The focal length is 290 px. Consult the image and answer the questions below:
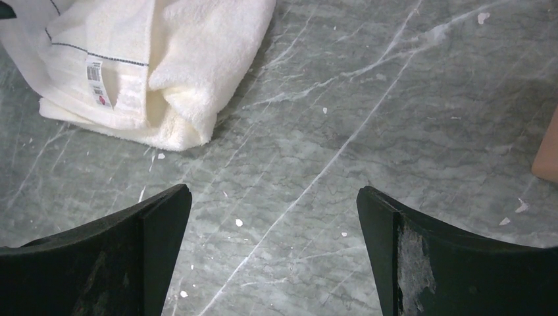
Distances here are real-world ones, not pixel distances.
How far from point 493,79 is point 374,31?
10.0 cm

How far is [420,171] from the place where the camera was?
8.94 inches

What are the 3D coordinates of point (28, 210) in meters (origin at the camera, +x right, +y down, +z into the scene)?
(-0.322, 0.068, 0.356)

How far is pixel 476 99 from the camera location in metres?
0.219

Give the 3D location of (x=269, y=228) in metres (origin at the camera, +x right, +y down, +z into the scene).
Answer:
(-0.013, 0.066, 0.261)

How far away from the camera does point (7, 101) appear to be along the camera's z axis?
381 millimetres

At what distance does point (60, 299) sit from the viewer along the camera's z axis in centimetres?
6.5

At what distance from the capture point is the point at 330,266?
242 millimetres

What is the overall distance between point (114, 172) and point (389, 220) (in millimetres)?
315

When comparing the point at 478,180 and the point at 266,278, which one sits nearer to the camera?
the point at 478,180

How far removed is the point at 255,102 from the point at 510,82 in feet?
0.680

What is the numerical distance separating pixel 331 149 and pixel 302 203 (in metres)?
0.054

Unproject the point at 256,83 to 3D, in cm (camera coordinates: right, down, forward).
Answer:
(-2.6, -7.0, 27.4)

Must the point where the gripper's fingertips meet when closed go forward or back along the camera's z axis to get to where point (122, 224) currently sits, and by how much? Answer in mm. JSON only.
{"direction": "back", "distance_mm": 58}

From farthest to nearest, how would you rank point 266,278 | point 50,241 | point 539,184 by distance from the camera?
point 266,278, point 539,184, point 50,241

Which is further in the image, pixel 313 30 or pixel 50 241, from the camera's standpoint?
pixel 313 30

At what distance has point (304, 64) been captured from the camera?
26.2cm

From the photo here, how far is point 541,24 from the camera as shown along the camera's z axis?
20.9cm

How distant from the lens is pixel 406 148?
0.759 feet

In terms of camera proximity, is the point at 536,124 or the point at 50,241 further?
the point at 536,124

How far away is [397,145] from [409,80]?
0.178ft

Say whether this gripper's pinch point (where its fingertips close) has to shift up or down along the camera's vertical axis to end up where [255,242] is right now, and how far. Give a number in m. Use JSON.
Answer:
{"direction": "down", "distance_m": 0.061}

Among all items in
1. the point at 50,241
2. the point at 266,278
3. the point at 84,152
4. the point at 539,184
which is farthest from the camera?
the point at 84,152

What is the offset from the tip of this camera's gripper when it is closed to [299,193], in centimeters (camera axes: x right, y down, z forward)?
(1.9, 1.4, 10.6)

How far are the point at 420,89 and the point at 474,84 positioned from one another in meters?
0.039

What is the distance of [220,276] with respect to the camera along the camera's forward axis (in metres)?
0.272

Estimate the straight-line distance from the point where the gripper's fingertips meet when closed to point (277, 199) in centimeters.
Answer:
11.3
